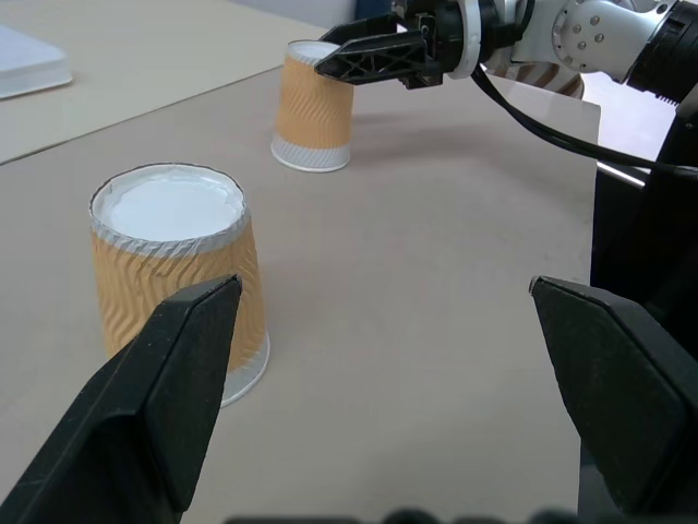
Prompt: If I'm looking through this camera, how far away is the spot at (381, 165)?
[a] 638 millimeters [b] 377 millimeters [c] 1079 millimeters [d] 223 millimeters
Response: [b]

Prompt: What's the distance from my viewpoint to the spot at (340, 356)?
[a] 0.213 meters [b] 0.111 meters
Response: [a]

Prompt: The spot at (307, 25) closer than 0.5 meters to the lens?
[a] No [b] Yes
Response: [a]

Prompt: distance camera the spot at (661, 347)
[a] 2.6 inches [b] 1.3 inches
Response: [a]

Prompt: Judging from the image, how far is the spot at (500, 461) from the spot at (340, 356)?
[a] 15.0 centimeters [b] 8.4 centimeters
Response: [b]

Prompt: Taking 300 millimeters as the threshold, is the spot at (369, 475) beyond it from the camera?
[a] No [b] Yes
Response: [a]

